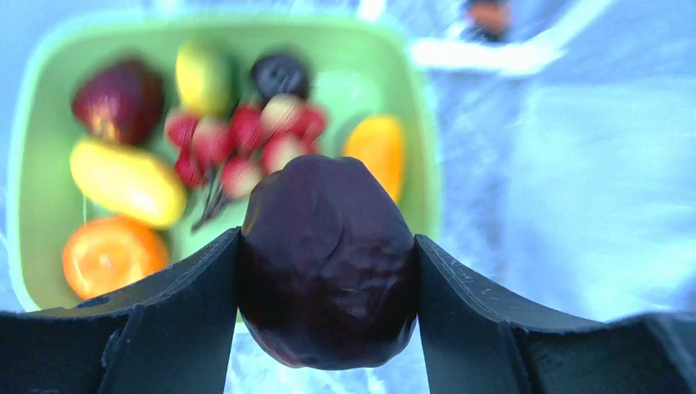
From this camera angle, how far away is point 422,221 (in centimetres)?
32.1

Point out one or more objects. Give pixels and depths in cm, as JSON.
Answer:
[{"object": "lime green tray", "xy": [25, 164], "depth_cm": 29.1}, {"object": "dark maroon fake fruit", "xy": [328, 247], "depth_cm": 11.5}]

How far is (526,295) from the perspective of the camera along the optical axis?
1.245 ft

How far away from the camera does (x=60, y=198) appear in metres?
0.32

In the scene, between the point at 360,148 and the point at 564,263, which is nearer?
the point at 360,148

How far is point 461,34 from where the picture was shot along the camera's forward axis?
0.42m

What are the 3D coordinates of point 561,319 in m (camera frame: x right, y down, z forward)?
(0.040, 0.022, 0.065)

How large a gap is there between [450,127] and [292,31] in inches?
7.82

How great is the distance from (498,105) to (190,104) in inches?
13.17

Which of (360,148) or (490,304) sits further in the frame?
(360,148)

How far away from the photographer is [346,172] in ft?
0.44

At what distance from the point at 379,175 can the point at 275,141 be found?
102mm

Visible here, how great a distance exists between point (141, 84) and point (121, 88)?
1.8cm

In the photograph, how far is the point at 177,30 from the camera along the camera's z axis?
0.33 metres

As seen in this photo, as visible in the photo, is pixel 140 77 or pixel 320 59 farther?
pixel 320 59

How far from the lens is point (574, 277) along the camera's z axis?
38.5 cm

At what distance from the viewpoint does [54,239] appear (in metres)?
0.31

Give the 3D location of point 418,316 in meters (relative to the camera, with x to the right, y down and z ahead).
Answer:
(0.026, 0.043, 0.130)
